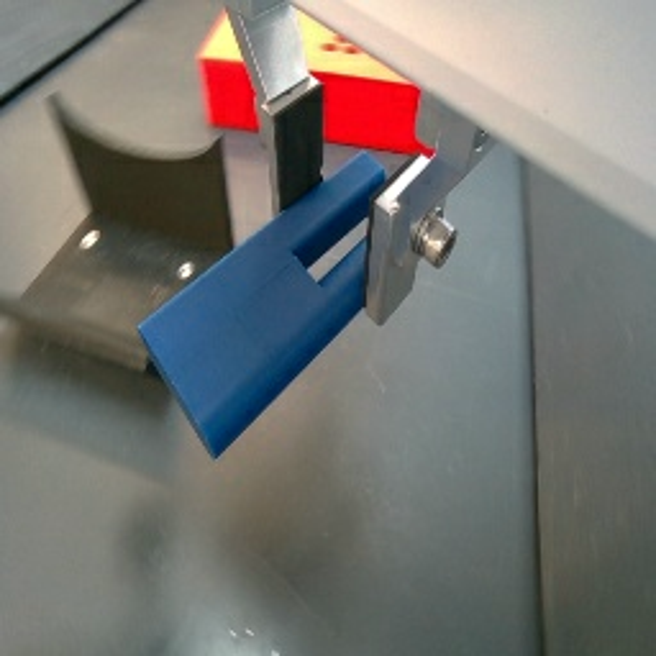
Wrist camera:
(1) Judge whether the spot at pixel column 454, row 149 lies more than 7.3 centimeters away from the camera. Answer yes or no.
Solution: yes
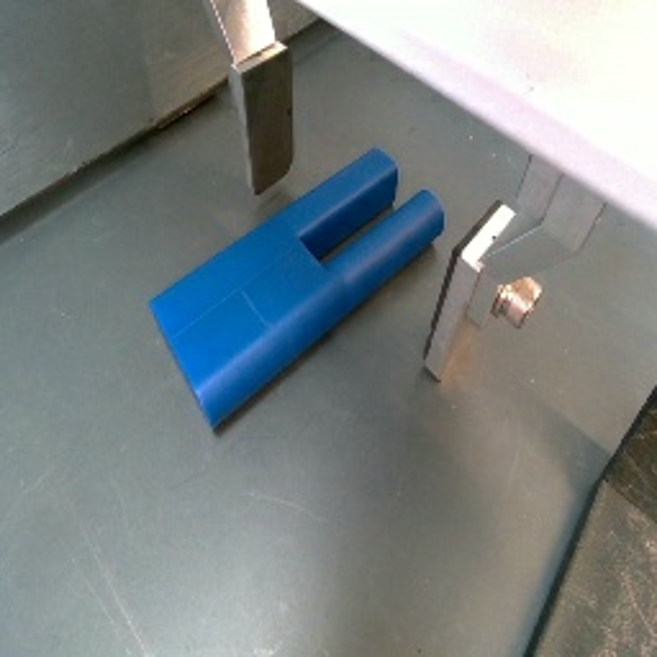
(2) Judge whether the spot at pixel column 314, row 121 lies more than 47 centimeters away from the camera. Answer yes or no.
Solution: no
